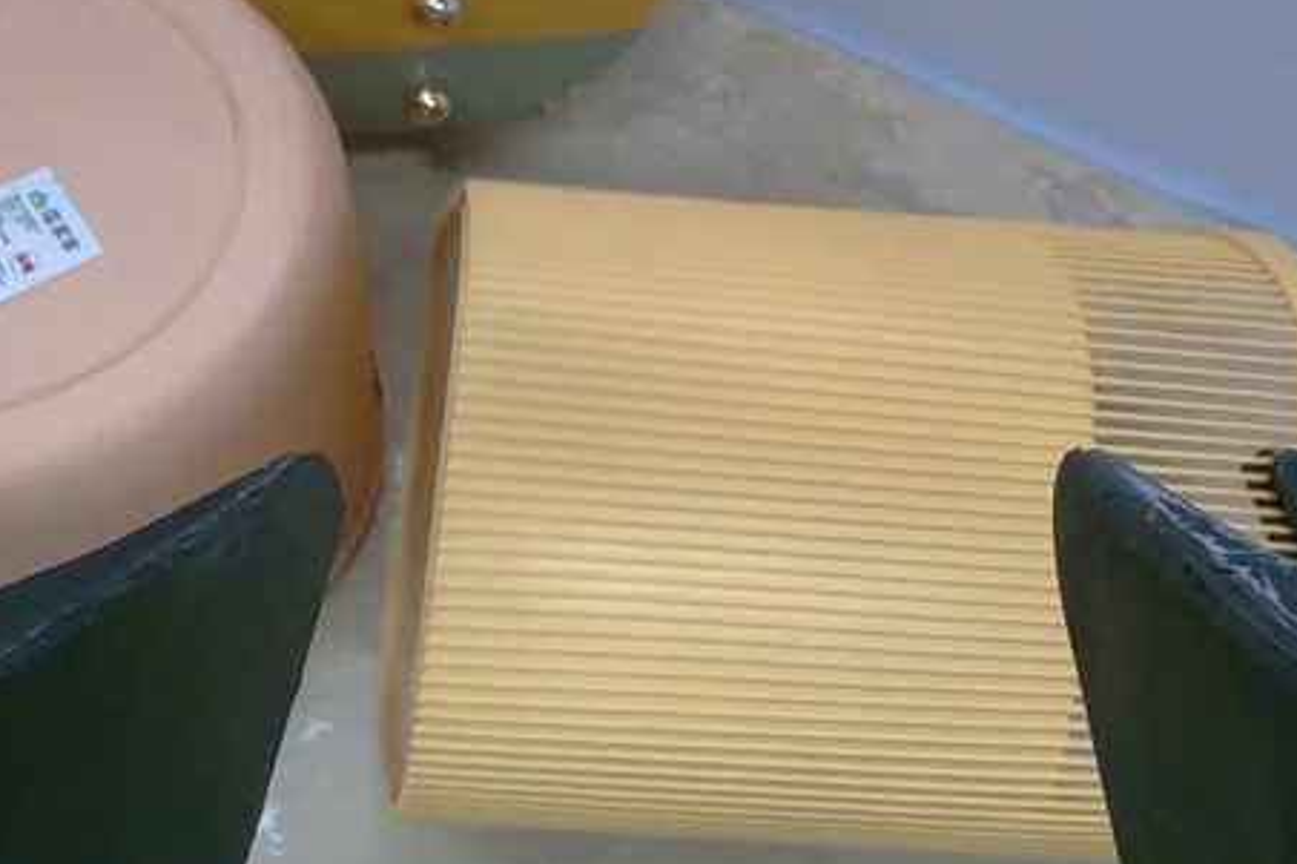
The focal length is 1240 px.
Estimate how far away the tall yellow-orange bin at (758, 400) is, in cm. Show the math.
Real size ~ 20.0 cm
Edge pixels: (854, 841), (896, 217)
Apparent size = sqrt((896 - 854)**2 + (841 - 217)**2) = 625 px
Distance from the camera = focal length * real size / apparent size = 1240 * 20.0 / 625 = 39.7 cm
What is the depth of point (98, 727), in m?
0.092
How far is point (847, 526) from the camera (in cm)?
37.0
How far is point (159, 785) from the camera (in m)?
0.101
